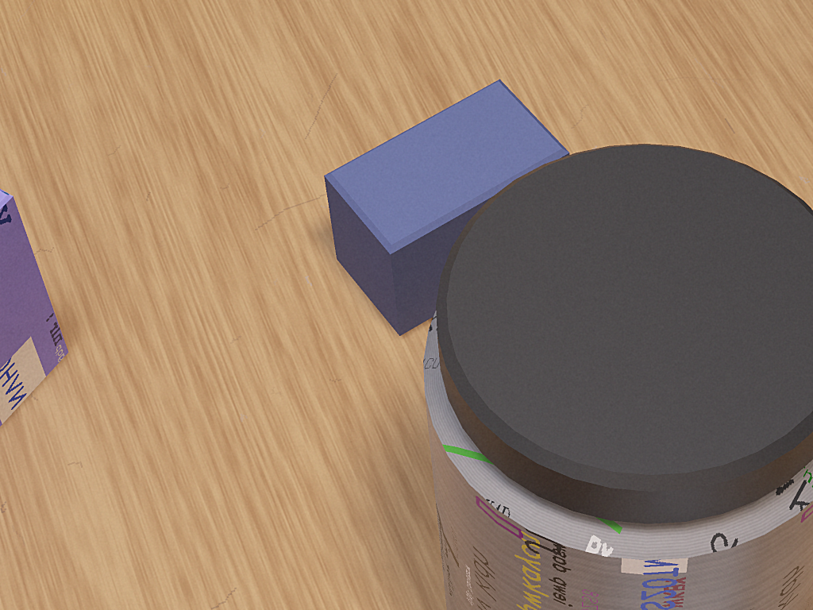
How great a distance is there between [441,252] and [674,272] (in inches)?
4.89

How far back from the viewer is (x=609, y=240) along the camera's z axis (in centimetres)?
36.6

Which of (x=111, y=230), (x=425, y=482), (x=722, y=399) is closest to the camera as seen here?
(x=722, y=399)

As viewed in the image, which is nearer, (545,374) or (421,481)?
(545,374)

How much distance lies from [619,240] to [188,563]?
5.85 inches

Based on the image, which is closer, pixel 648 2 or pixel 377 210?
pixel 377 210

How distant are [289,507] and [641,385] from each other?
0.143 metres

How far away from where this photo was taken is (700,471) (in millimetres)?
337

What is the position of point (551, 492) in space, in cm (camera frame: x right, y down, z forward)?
(2.5, 3.2, 34.8)

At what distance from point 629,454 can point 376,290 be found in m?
0.160

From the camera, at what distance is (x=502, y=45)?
1.797 feet

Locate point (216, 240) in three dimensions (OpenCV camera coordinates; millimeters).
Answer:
(-48, -16, 516)

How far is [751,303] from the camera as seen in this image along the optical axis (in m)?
0.356

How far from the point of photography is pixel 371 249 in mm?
477

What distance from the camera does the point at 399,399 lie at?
0.485 meters

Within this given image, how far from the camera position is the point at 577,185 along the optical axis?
373mm

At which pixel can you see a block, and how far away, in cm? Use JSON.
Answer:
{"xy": [429, 196], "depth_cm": 47.4}

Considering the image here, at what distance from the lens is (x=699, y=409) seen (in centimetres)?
34.4
